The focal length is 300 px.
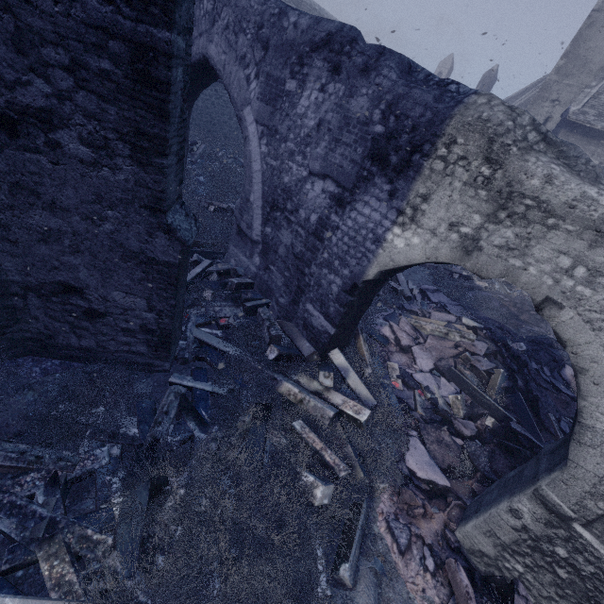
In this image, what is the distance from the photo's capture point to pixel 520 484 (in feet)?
11.1

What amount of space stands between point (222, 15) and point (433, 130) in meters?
4.99

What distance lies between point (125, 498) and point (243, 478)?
3.81 ft

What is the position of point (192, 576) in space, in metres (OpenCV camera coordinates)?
(-0.94, 2.36, 2.60)

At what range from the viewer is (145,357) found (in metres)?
4.12

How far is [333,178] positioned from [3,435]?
16.1 ft

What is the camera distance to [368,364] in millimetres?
5551

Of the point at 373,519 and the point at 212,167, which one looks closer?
the point at 373,519

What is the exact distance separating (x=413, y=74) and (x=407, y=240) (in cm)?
200

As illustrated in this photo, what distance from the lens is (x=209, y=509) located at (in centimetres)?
300

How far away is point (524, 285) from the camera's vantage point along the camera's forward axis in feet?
9.49

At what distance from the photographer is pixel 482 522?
3492mm

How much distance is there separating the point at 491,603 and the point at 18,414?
5.55 meters

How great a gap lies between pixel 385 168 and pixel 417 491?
4.35 m

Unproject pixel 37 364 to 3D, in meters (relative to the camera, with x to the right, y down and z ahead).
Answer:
(-3.40, 0.81, 3.88)

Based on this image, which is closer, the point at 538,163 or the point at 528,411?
the point at 538,163

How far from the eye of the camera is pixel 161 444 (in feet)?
10.7

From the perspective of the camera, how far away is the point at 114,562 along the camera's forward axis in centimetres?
251

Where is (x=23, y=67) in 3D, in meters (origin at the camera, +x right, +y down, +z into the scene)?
(-2.08, -1.75, 2.25)

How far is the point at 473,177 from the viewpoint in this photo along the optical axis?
122 inches

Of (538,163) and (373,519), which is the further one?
(373,519)

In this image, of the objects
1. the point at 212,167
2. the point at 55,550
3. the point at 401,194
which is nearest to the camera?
the point at 55,550

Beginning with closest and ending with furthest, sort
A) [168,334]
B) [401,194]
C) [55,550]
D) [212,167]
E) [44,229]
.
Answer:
[55,550]
[44,229]
[401,194]
[168,334]
[212,167]
